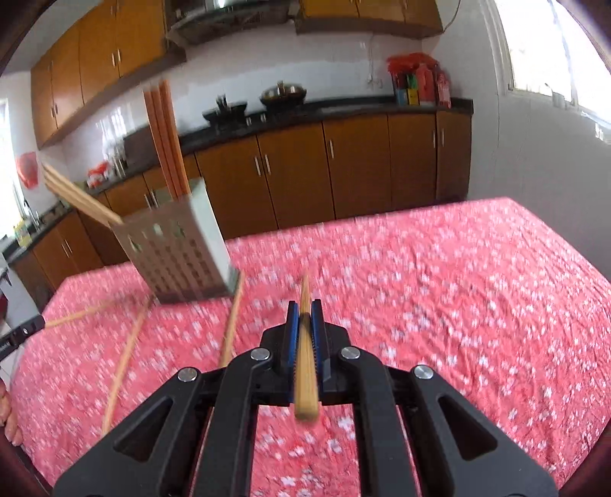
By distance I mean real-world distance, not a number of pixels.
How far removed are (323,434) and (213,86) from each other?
1.999 meters

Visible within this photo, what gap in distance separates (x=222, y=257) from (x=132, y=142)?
196.5cm

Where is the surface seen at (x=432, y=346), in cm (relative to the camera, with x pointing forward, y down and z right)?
(18.8, 9.3, 12.1)

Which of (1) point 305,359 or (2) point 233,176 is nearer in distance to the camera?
(1) point 305,359

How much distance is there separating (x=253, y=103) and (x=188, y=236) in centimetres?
170.7

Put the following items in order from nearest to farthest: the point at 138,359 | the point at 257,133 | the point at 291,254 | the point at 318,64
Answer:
the point at 138,359, the point at 291,254, the point at 257,133, the point at 318,64

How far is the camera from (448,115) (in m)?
1.208

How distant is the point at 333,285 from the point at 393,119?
134.3 centimetres

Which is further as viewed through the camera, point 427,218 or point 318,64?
point 318,64

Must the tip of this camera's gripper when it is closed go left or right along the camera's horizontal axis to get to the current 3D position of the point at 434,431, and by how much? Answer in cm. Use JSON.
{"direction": "right", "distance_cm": 3.1}

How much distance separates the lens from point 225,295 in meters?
0.293

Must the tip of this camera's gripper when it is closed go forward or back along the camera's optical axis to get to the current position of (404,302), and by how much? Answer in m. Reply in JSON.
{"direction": "forward", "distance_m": 0.112}

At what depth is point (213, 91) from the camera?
1.415 metres

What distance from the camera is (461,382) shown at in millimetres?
147

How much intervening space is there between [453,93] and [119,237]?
2.141 m

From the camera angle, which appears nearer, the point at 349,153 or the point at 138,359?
the point at 138,359

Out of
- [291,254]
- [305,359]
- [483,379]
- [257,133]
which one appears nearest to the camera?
[305,359]

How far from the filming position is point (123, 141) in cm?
139.0

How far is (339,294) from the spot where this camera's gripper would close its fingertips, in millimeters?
147

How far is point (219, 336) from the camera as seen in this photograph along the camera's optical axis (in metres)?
0.241

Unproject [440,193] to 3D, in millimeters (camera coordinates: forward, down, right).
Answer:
(1539, -416, 1025)

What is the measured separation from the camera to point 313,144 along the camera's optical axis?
1257mm

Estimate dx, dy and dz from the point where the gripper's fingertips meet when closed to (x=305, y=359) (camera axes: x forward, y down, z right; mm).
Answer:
(-55, 2, -1)

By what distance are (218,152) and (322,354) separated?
1.356 metres

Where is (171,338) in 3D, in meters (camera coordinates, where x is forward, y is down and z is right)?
(0.242, 0.111, -0.165)

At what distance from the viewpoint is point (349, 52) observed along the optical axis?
1375mm

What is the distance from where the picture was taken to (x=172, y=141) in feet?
0.521
